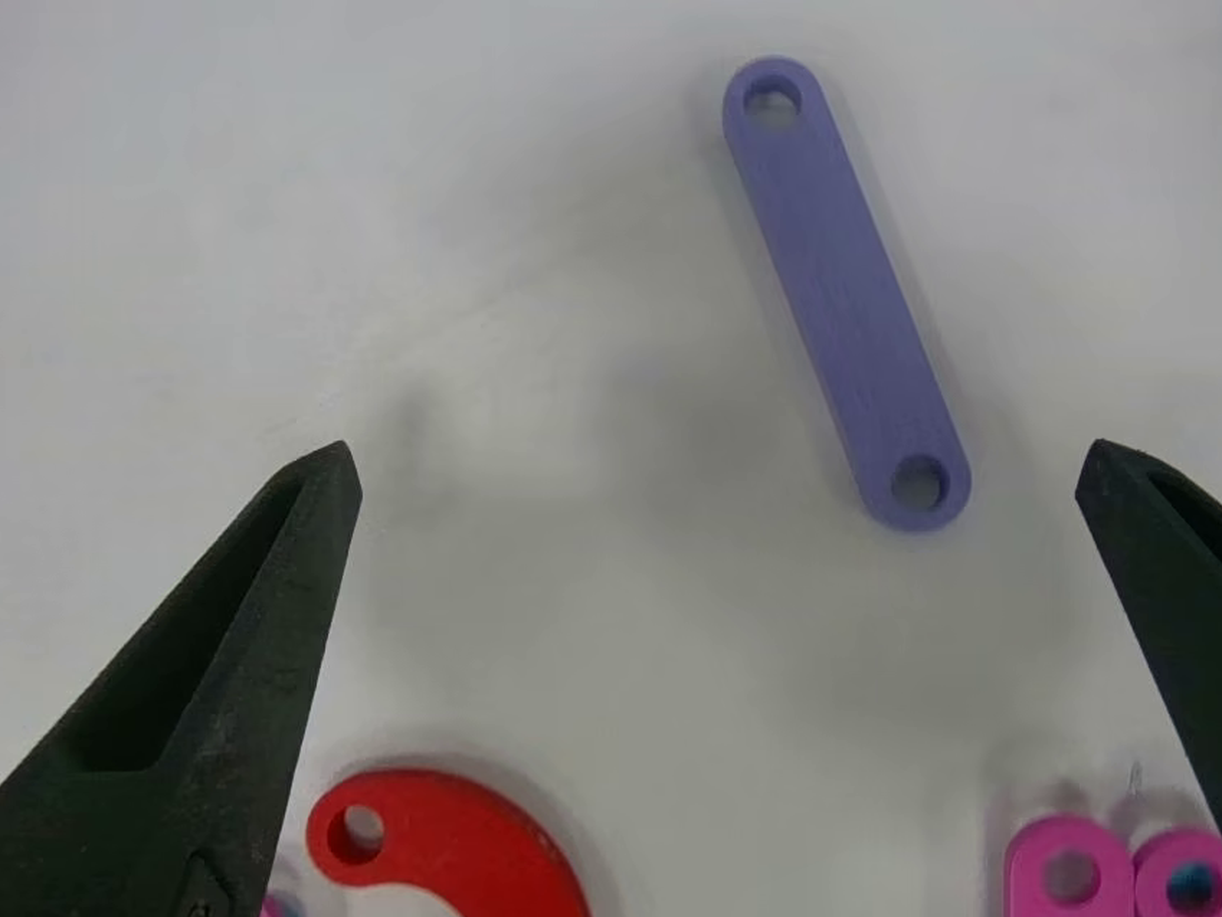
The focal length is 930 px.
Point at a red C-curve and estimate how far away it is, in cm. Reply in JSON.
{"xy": [464, 901], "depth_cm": 15.8}
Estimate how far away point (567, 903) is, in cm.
15.7
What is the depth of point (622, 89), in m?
0.171
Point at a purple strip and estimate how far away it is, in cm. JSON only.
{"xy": [844, 291], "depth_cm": 16.1}
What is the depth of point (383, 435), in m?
0.170
